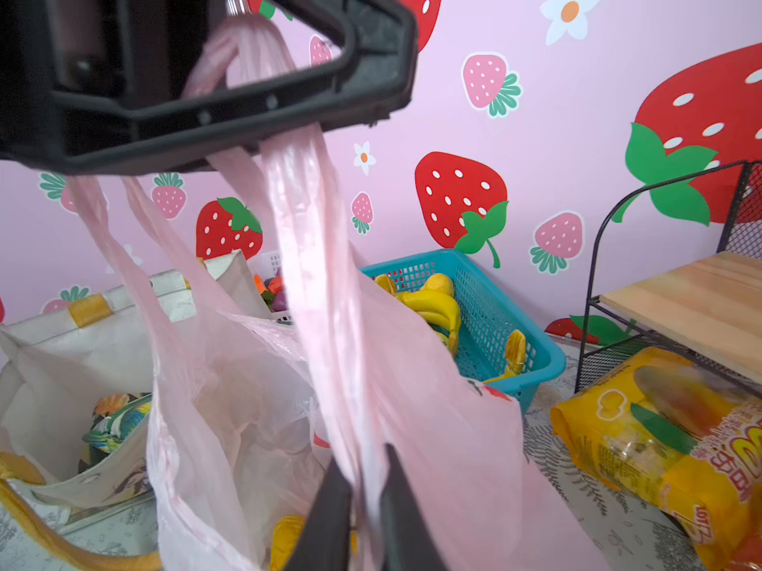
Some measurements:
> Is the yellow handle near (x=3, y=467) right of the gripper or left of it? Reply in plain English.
That's left.
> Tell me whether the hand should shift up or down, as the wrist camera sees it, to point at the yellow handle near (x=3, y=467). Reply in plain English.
Down, in the camera frame.
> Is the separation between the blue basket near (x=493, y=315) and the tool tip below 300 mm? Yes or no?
no
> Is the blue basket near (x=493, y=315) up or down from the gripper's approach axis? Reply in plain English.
You'd move down.
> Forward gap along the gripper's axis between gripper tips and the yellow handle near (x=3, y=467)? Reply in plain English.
109 mm more.
